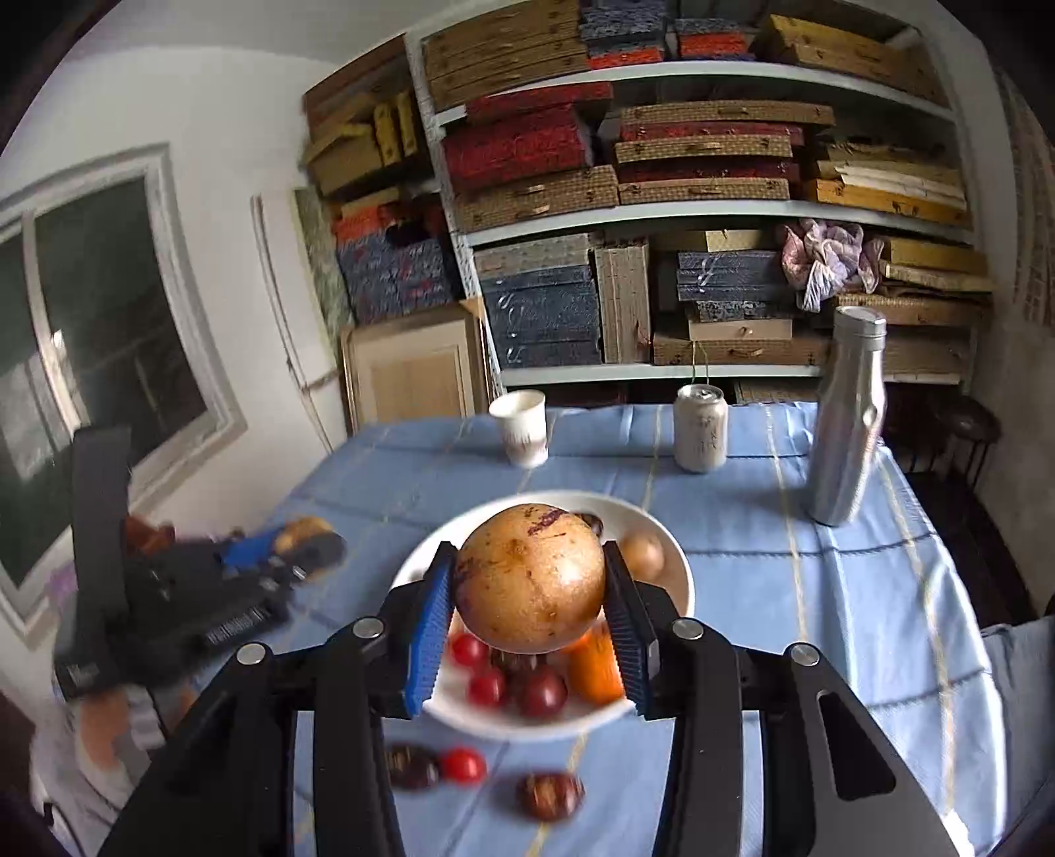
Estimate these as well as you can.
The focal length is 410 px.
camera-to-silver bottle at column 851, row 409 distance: 27.3 centimeters.
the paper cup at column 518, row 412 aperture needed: 6.0 centimeters.
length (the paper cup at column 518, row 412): 10.2 centimeters.
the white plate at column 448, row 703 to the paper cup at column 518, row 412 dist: 34.0 centimeters.
